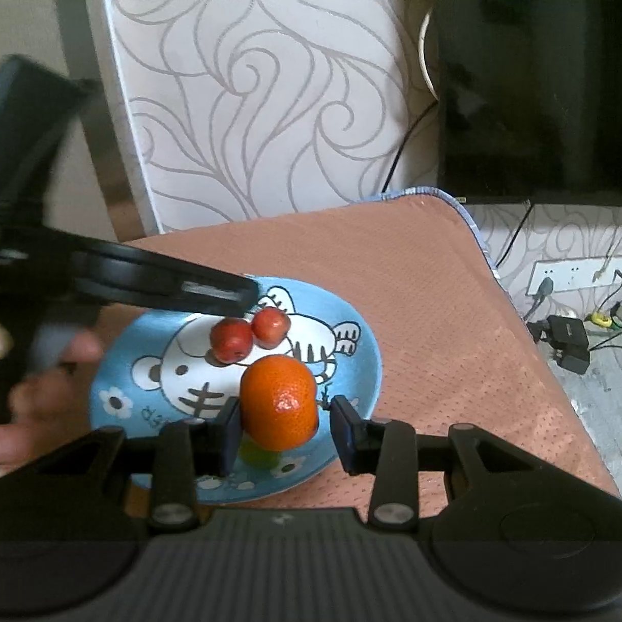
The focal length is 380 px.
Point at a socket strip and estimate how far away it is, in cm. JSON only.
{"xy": [579, 272], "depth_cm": 68.0}
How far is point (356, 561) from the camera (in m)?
0.04
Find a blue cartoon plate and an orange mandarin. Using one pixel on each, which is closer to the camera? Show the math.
Blue cartoon plate: pixel (360, 351), depth ≈ 25.7 cm
Orange mandarin: pixel (278, 402), depth ≈ 13.1 cm
Compare the depths: 13.1 < 25.7
Closer: orange mandarin
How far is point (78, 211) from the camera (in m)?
0.54
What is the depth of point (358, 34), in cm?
43.0
